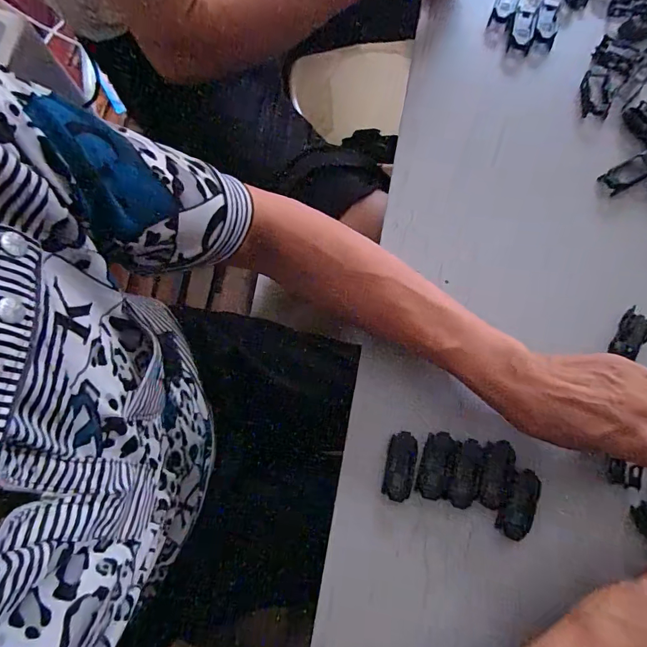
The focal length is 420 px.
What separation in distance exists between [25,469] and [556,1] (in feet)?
1.964

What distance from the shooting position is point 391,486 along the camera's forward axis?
32.1 cm

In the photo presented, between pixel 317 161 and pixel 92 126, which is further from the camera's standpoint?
pixel 317 161

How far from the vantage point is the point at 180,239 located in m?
0.255

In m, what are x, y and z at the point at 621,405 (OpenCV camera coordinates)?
(0.189, 0.052, 0.255)

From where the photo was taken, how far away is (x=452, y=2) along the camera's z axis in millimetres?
427

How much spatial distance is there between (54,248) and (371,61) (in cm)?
77.2

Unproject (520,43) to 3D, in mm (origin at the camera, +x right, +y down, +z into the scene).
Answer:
(198, -281, 408)

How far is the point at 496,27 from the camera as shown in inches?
16.39

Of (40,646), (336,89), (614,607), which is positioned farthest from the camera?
(336,89)

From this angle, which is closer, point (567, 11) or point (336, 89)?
point (567, 11)

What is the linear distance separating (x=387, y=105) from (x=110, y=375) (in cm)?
85.7

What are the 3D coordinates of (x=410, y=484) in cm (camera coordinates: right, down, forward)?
(6.8, 12.5, 32.0)

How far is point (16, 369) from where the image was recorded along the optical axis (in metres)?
0.184

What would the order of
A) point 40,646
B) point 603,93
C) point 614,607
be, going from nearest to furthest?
point 40,646 < point 614,607 < point 603,93

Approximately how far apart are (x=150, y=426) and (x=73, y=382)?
0.072 m

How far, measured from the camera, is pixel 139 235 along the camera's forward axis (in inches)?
9.46

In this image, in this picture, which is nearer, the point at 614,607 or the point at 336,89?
the point at 614,607

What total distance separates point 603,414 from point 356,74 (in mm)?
801

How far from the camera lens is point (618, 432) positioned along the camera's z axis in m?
0.255

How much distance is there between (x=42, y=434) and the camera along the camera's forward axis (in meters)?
0.212

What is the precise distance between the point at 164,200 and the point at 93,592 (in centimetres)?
21.2

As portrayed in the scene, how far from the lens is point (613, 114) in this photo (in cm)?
38.6
